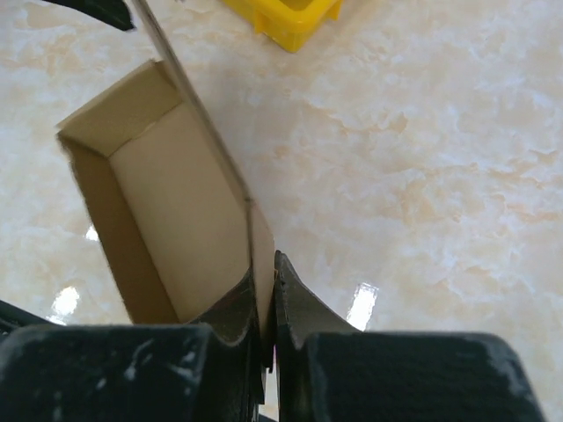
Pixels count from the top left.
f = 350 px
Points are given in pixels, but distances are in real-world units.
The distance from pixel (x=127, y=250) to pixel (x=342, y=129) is 209 millimeters.
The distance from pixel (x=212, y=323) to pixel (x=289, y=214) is 226 millimeters.
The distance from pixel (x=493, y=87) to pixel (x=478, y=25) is 66 millimeters.
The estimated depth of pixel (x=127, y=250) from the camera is 262 millimeters.
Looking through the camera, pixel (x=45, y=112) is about 307 millimeters away.
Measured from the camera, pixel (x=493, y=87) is 327 millimeters away.
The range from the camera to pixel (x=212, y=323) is 77 millimeters.
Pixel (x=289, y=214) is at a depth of 300 millimeters.
